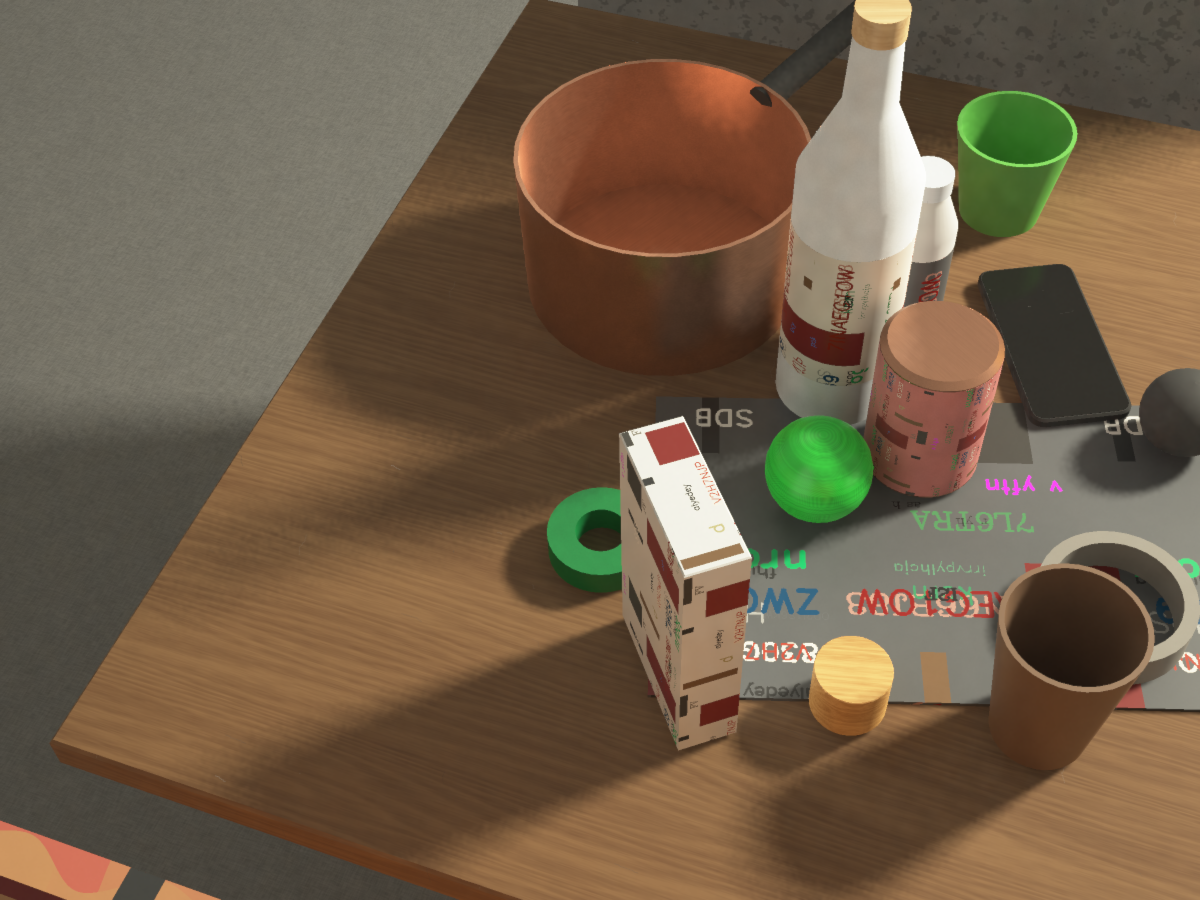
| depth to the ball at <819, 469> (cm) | 96.4 |
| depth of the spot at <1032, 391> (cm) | 106.7 |
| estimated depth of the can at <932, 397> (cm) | 94.5 |
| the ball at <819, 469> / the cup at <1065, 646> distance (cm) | 17.4 |
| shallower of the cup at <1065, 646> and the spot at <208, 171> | cup at <1065, 646> |
